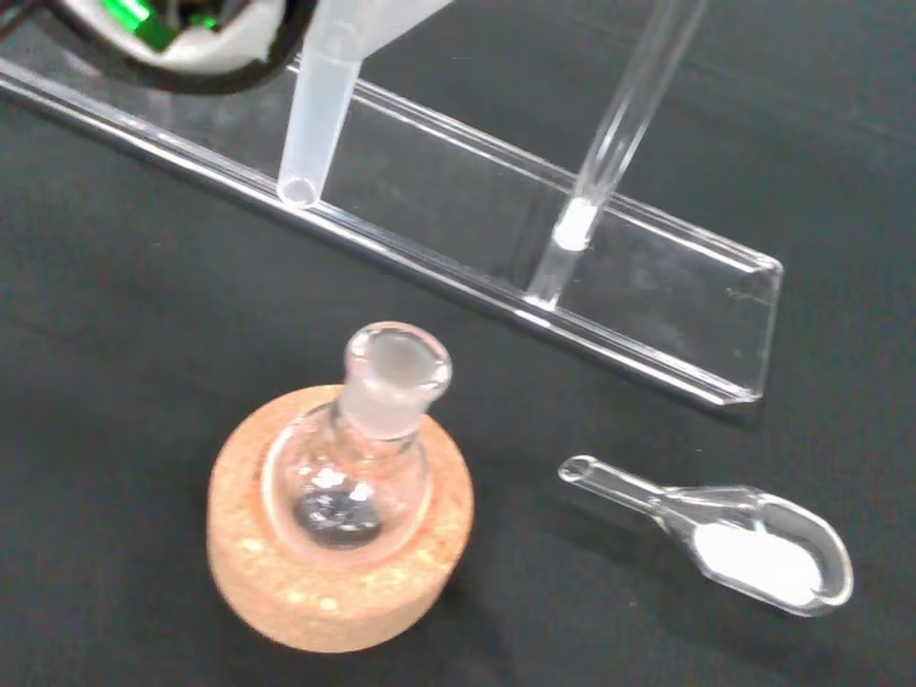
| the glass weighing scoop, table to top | 1.1 inches |
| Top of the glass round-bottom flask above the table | 3.6 inches |
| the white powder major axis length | 1.8 inches |
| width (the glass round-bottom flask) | 1.7 inches |
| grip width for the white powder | 0.7 inches |
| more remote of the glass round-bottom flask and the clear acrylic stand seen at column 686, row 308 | The clear acrylic stand |
